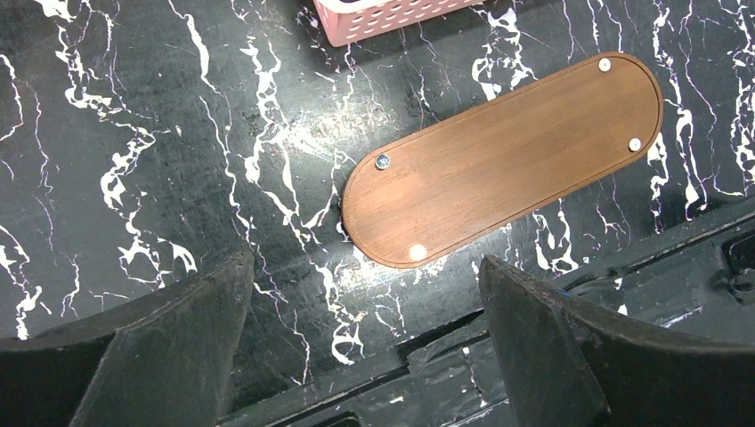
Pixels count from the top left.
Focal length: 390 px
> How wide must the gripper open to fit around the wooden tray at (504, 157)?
98 millimetres
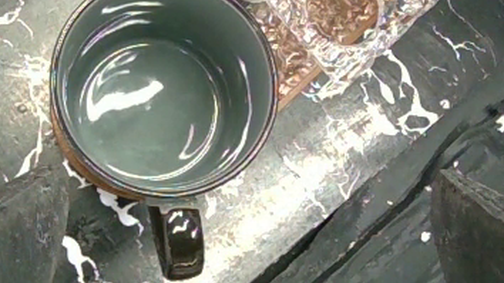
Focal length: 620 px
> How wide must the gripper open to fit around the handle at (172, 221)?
19 millimetres
